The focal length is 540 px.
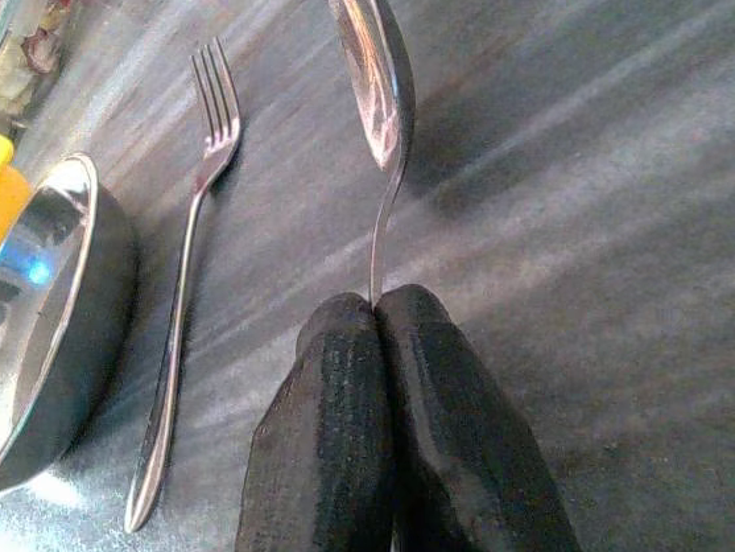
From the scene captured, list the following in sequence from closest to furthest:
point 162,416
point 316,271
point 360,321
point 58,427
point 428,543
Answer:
point 428,543 → point 360,321 → point 316,271 → point 162,416 → point 58,427

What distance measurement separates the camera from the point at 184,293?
18.0cm

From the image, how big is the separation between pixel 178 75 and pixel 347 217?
7.24 inches

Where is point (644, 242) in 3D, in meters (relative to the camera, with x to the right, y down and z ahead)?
(0.043, -0.005, 0.083)

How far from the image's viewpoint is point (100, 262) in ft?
0.648

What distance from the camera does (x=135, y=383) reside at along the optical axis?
0.184 meters

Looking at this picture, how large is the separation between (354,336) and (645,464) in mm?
44

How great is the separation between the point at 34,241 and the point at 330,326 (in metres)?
0.257

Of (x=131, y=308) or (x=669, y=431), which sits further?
(x=131, y=308)

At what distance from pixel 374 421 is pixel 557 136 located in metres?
0.067

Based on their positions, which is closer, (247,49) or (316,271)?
(316,271)

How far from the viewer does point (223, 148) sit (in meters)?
0.197

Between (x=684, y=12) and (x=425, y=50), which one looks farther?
(x=425, y=50)

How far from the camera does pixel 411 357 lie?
77mm

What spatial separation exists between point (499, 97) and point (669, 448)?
0.075 metres

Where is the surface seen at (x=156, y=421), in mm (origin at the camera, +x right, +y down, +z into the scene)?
(-66, 45, 163)

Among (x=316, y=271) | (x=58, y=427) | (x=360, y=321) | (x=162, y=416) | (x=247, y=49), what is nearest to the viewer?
(x=360, y=321)

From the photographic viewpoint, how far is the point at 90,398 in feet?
0.643

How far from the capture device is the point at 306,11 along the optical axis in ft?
0.631

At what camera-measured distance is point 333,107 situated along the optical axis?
0.517 feet

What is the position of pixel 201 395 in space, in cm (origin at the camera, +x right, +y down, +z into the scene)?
(-4.9, 3.5, 15.4)

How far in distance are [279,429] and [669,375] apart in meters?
0.054

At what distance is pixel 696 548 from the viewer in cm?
6.6
